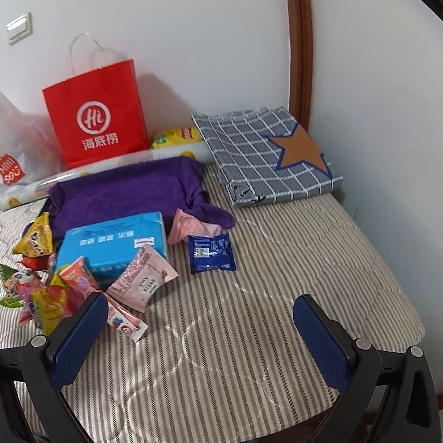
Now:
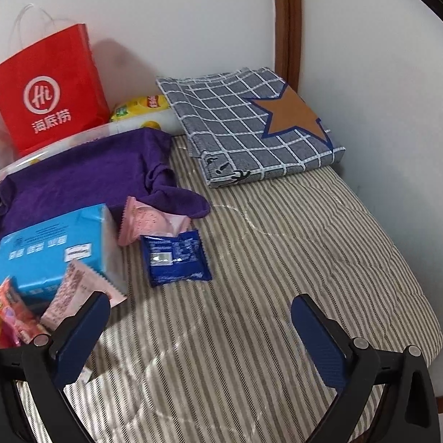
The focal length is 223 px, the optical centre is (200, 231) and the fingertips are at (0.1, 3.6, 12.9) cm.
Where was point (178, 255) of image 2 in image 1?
[214, 249]
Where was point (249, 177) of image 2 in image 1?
[264, 200]
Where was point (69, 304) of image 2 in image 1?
[136, 277]
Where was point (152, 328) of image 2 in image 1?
[193, 301]
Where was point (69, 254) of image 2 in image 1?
[137, 243]
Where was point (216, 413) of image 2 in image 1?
[237, 364]
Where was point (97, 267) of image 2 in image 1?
[161, 252]
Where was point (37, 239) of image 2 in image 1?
[106, 232]
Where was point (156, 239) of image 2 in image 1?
[199, 238]
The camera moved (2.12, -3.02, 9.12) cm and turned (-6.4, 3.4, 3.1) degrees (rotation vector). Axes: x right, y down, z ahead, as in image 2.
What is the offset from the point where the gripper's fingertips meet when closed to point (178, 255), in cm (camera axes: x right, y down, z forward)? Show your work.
Same point in image 1: (214, 249)
Lens distortion: small
Corrected for the turn = (214, 249) rotated by (6.4, -3.4, -3.1) degrees = (201, 224)
Shift in y = 224 − 255 = -31 px
Pixels from centre = 224 − 231 = -7 px
Depth = (focal length × move down − pixels from centre × move ahead) ÷ shift = (223 × (-3.02) − (-7) × 9.12) ÷ (-31) = (-673.46 − (-63.84)) ÷ (-31) = -609.62 ÷ (-31) = 19.7 cm
Right of the camera = (x − centre x) × depth ÷ focal length = (178 − 200) × 19.7 ÷ 223 = -1.9 cm
Down from the camera = (y − centre y) × depth ÷ focal length = (255 − 231) × 19.7 ÷ 223 = 2.1 cm
Offset = (right, down, depth) − fingertips = (-1.9, 2.1, 19.7) − (0.1, 3.6, 12.9) = (-2.0, -1.5, 6.8) cm
Between the fingers? no
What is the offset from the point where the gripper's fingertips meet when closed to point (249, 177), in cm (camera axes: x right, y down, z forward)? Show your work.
Same point in image 1: (264, 200)
Lens distortion: small
Corrected for the turn = (264, 200) rotated by (6.4, -3.4, -3.1) degrees = (249, 172)
Shift in y = 172 − 177 = -5 px, too small to triangulate
Depth ≈ 28.6 cm
Right of the camera ≈ 6.6 cm
Down from the camera ≈ -7.3 cm
Offset = (right, down, depth) − fingertips = (6.6, -7.3, 28.6) − (0.1, 3.6, 12.9) = (6.5, -10.9, 15.7) cm
Between the fingers? no
